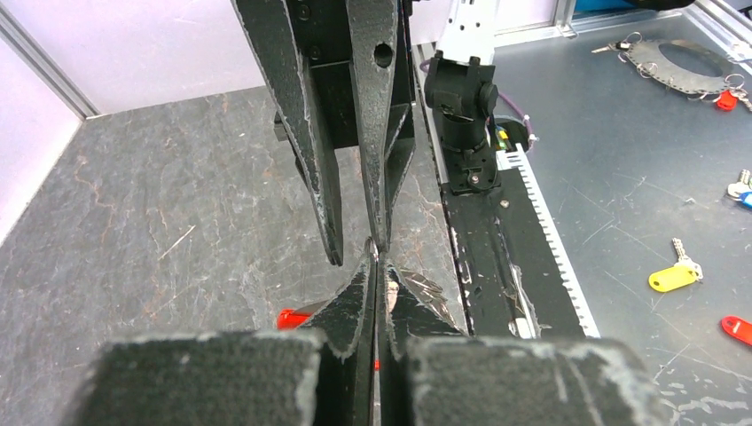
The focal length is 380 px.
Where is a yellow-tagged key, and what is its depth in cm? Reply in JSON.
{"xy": [675, 277], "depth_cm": 41.3}
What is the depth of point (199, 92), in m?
0.826
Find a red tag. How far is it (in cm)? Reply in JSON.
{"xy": [727, 102], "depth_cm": 55.1}
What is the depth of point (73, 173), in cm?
69.6
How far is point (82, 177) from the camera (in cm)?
68.5
